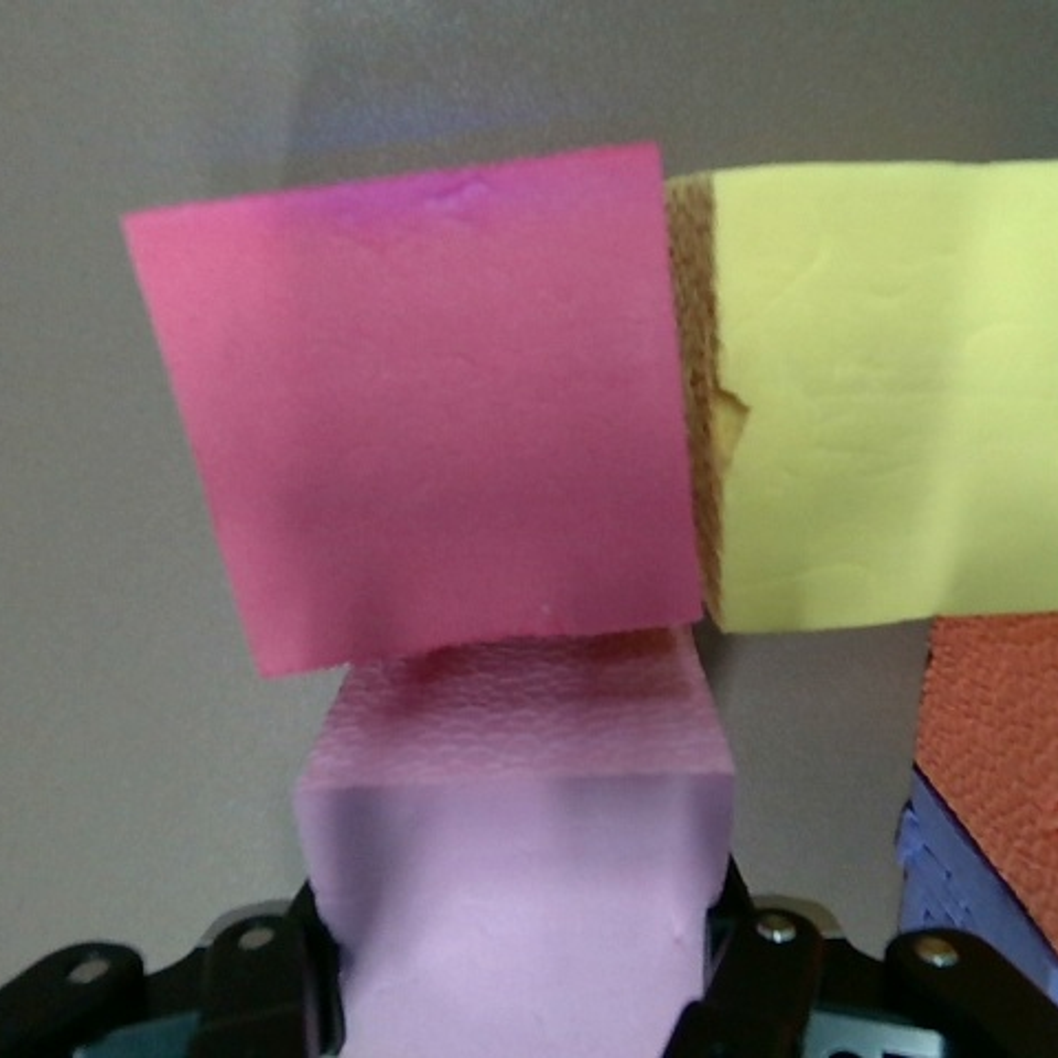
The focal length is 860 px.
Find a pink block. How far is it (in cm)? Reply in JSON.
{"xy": [424, 373], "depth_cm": 9.7}
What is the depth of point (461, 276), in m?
0.094
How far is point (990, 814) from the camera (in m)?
0.161
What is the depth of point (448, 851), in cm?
11.4
